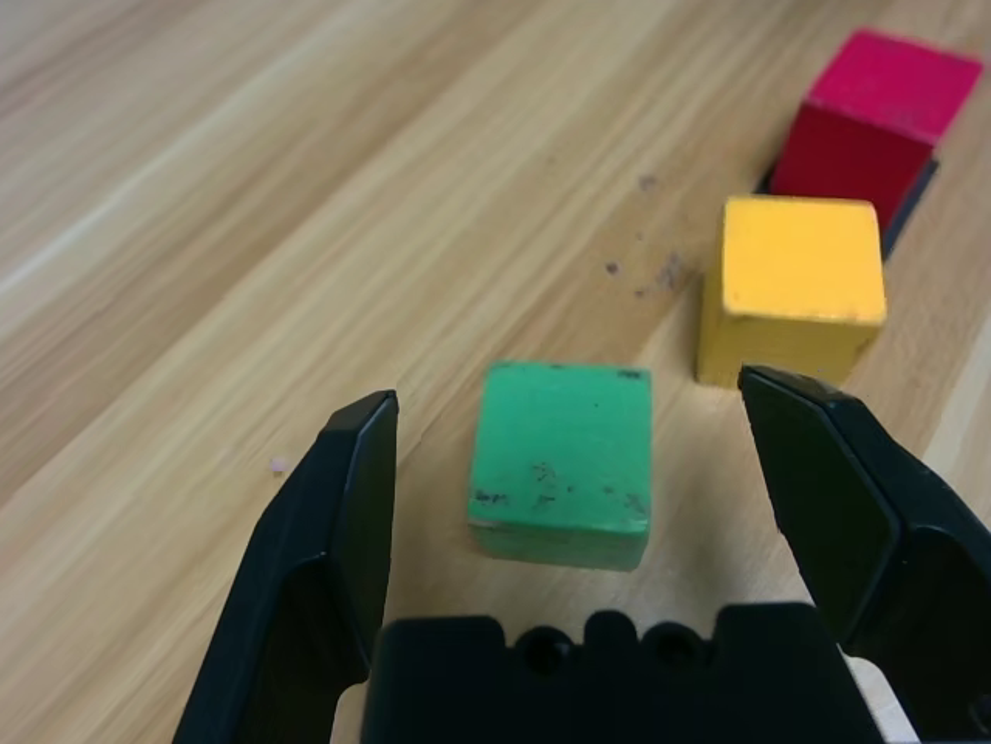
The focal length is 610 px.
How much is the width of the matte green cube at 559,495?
I'd put it at 36 mm.
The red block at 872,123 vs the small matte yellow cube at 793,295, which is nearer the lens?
It's the small matte yellow cube.
